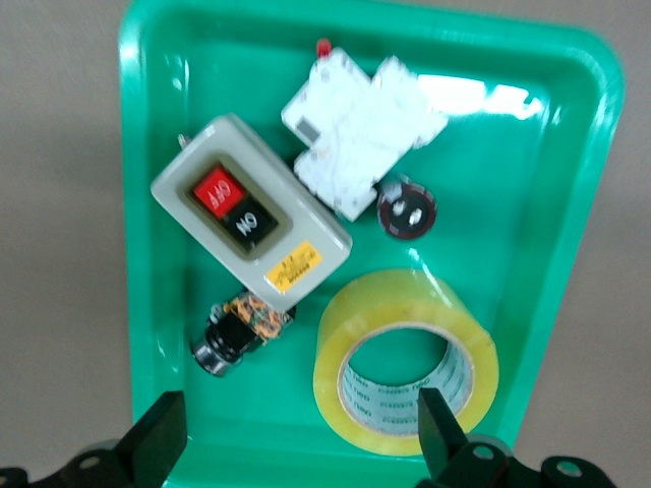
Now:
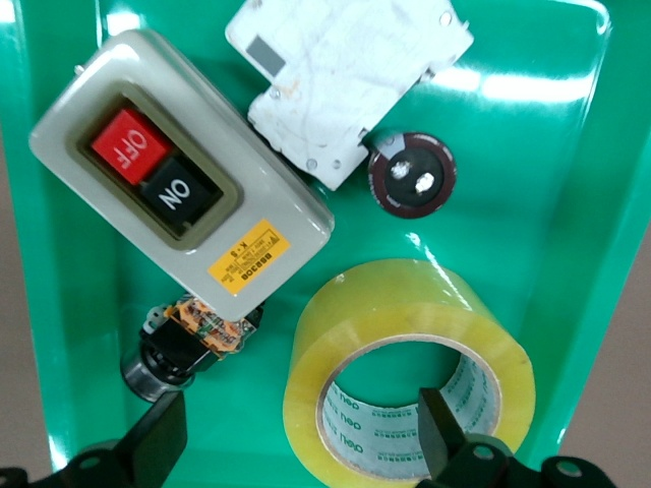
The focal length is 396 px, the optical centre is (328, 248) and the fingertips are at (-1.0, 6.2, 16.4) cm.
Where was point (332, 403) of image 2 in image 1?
[347, 379]
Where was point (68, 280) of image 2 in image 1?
[156, 279]
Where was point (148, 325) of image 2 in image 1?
[213, 316]
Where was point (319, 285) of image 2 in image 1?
[338, 288]
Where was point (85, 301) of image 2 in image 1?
[166, 298]
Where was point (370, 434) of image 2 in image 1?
[377, 404]
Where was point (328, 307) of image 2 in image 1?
[345, 304]
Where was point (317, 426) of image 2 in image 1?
[338, 392]
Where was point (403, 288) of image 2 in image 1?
[401, 289]
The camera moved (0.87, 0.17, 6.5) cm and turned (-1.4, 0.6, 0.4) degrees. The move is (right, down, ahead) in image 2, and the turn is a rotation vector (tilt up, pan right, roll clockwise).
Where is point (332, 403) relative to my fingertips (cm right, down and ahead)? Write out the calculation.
Match in image 1: (347, 379)
Lens distortion: small
Without the rotation = (347, 379) rotated by (1.4, -0.6, -0.4) degrees = (344, 368)
Shift in y = 368 - 403 = -35 px
Pixels from centre = 368 - 248 = 120 px
Depth = (focal length · move down - pixels from centre · move ahead) / shift = (396 · 0.17 - 120 · 6.5) / (-35) = (67.32 - 780) / (-35) = -712.68 / (-35) = 20.4 cm
Right of the camera = (x - centre x) · depth / focal length = (332 - 328) · 20.4 / 396 = 0.2 cm
Down from the camera = (y - centre y) · depth / focal length = (403 - 248) · 20.4 / 396 = 8.0 cm
Offset = (right, down, depth) - fingertips = (0.2, 8.0, 20.4) - (-1.0, 6.2, 16.4) = (1.2, 1.8, 4.0) cm
Between the fingers? no
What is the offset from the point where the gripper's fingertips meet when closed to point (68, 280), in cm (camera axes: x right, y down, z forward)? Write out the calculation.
Match in image 1: (156, 279)
Lens distortion: small
Without the rotation = (156, 279) rotated by (1.4, -0.6, -0.4) degrees = (152, 271)
Shift in x = 152 - 68 = 84 px
Pixels from centre = 152 - 328 = -176 px
Depth = (focal length · move right - pixels from centre · move ahead) / shift = (396 · 0.87 - (-176) · 6.5) / 84 = (344.52 - (-1144)) / 84 = 1488.52 / 84 = 17.7 cm
Right of the camera = (x - centre x) · depth / focal length = (68 - 328) · 17.7 / 396 = -11.6 cm
Down from the camera = (y - centre y) · depth / focal length = (280 - 248) · 17.7 / 396 = 1.4 cm
Offset = (right, down, depth) - fingertips = (-11.6, 1.4, 17.7) - (-1.0, 6.2, 16.4) = (-10.6, -4.8, 1.3) cm
Between the fingers? no
